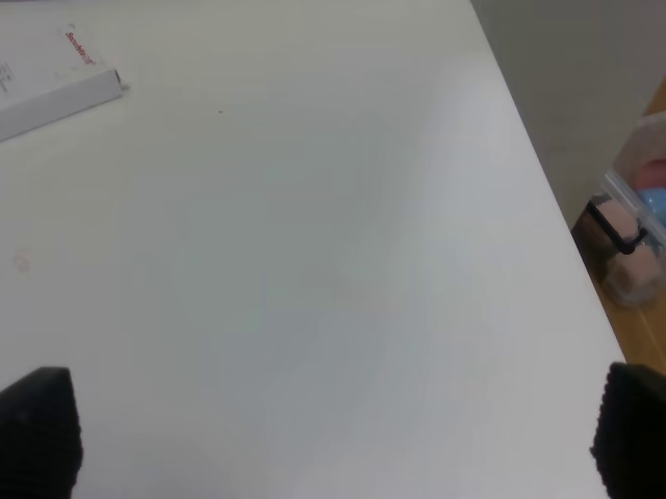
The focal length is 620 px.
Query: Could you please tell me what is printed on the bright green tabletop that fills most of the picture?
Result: The tabletop is actually white, and mostly bare.
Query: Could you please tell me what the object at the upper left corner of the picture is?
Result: It is a white, box-like object with some reddish markings on it.
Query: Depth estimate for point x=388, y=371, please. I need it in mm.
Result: 328
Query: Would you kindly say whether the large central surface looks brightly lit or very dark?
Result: Fairly brightly lit.
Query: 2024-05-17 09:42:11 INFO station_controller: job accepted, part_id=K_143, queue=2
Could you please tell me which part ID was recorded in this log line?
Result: The part ID recorded in the log line is K_143.
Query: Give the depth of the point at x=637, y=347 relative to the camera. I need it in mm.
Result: 1316
